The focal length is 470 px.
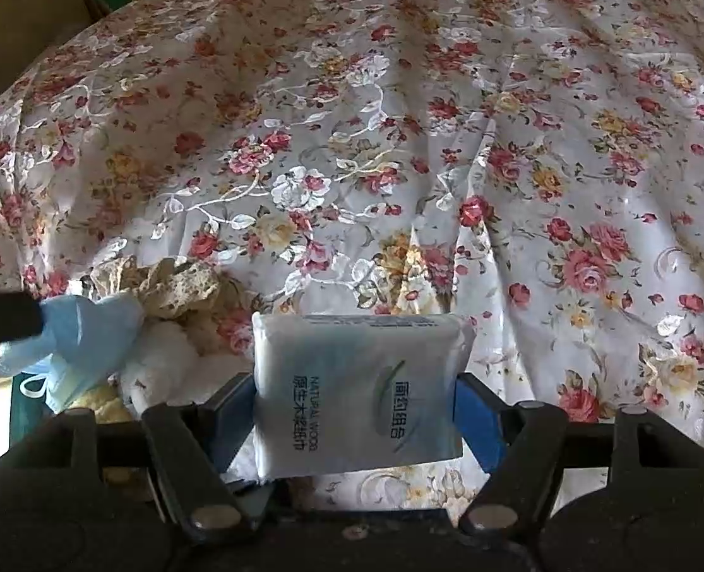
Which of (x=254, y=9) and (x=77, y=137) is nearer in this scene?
(x=77, y=137)

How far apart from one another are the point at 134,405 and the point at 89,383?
0.031 metres

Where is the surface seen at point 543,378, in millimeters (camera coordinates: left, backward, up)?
(-92, -211, -45)

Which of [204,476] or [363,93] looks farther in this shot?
[363,93]

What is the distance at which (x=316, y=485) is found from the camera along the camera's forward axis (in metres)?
0.216

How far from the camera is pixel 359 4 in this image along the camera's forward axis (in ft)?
1.389

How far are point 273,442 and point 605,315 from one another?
184 mm

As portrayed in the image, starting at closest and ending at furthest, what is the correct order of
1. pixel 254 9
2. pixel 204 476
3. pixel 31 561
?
pixel 31 561 → pixel 204 476 → pixel 254 9

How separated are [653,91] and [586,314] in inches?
9.04

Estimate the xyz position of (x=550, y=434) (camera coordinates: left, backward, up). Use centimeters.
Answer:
(-3.6, -7.7, -2.7)

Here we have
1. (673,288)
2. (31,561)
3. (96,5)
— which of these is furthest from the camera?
(96,5)

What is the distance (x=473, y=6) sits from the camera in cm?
40.4

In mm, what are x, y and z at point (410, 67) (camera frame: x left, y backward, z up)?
(-48, -362, 181)

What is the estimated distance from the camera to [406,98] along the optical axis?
340 millimetres

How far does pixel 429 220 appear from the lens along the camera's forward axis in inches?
10.67

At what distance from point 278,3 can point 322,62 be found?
0.105m

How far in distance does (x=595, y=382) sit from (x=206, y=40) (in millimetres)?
408

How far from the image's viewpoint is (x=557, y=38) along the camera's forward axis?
1.165 ft

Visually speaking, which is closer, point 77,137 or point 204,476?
point 204,476

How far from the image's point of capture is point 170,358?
226 millimetres

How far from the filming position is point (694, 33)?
1.118 feet

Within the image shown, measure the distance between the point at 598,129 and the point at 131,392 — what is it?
33.8 centimetres

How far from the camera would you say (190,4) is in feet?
1.473
